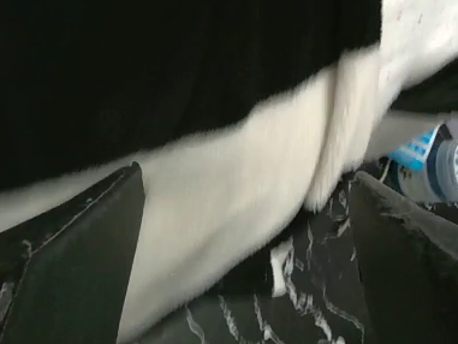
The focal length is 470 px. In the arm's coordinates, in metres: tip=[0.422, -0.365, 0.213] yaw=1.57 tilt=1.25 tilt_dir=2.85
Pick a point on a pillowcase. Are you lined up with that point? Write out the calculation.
Pillowcase: pixel (113, 35)
Spot straight below the gripper: (198, 189)
Offset right in the picture ≈ -0.043 m
Offset up in the picture ≈ 0.040 m
Picture right, in the arm's axes = (cos(yaw), sin(yaw)) = (cos(1.57), sin(1.57)) = (0.001, 1.000)
Picture up, in the arm's axes = (-sin(yaw), cos(yaw)) = (-1.000, 0.001)
Move = offset right × picture right + offset up × picture up = -0.043 × (0.001, 1.000) + 0.040 × (-1.000, 0.001) = (-0.040, -0.043) m
Target = tip + move = (0.422, -0.365) + (-0.040, -0.043) = (0.382, -0.408) m
Length of the move = √((-0.040)² + (-0.043)²) = 0.059 m
Lined up (within 0.02 m)? 0.059 ≥ 0.02, so no
